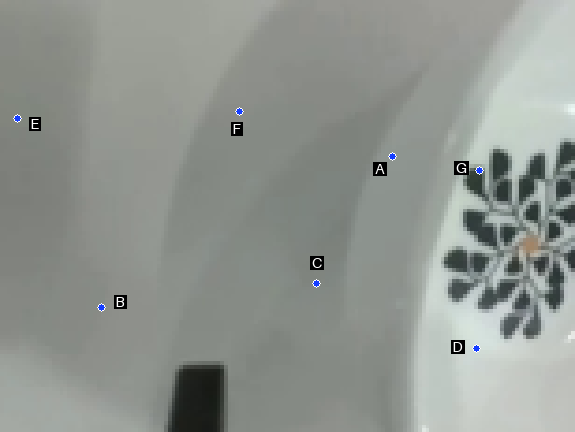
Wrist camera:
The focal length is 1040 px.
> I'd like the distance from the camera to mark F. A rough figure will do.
About 186 mm.
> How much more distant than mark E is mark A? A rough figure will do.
About 31 mm.
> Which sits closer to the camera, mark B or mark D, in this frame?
Mark B.
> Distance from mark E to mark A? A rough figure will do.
About 70 mm.
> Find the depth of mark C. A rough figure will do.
About 200 mm.
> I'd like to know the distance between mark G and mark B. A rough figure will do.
About 83 mm.
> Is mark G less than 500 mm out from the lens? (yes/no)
Yes.
